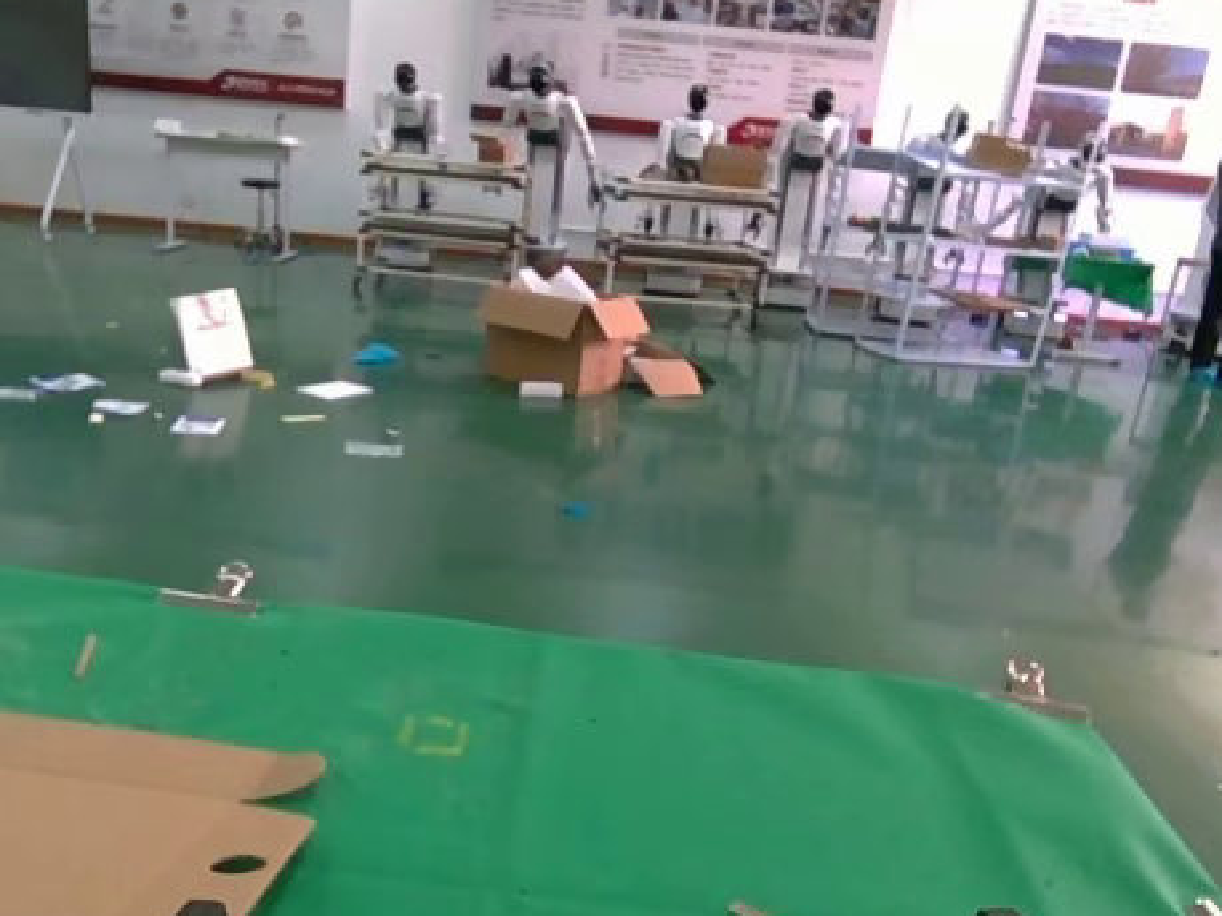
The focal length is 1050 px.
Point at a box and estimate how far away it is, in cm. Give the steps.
Location: (541, 339)
Edge pixels: (486, 334), (623, 349)
Size in pixels = √((623 − 486)² + (349 − 334)²) = 138 px
Real size ≈ 57.3 cm
Depth = focal length × real size / size in pixels = 1050 × 57.3 / 138 = 436.0 cm
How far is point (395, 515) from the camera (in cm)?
304.3
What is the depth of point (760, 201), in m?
5.796
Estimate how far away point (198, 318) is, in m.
4.037
